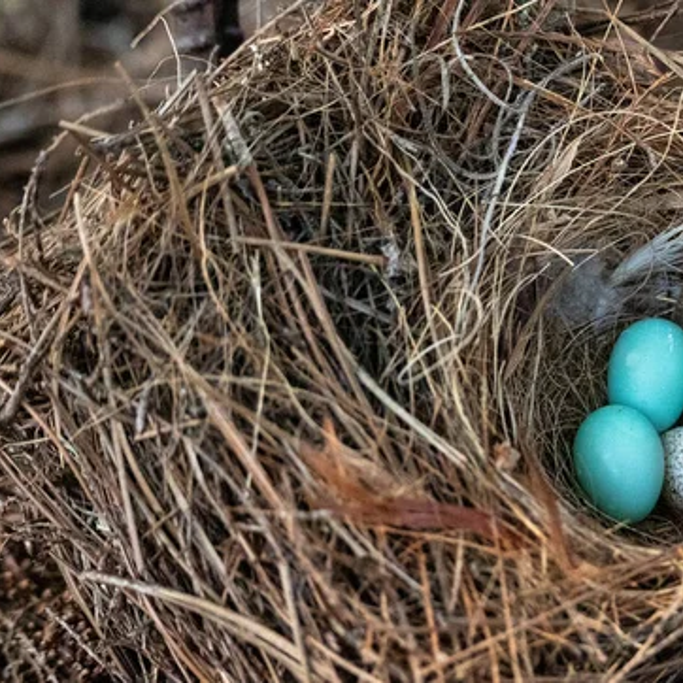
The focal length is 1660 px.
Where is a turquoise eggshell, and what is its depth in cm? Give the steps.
Location: (619, 463)
Edge pixels: (606, 406), (634, 521)
Span in the image = √((634 - 606)² + (521 - 406)²) = 118 px
Physical span ≈ 2.1 cm
Depth = focal length · physical span / span in the image = 1660 · 2.1 / 118 = 29.5 cm
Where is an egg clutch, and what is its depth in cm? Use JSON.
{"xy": [653, 408], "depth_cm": 30.5}
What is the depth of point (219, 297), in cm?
26.4
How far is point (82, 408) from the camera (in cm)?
26.7
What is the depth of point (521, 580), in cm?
25.8
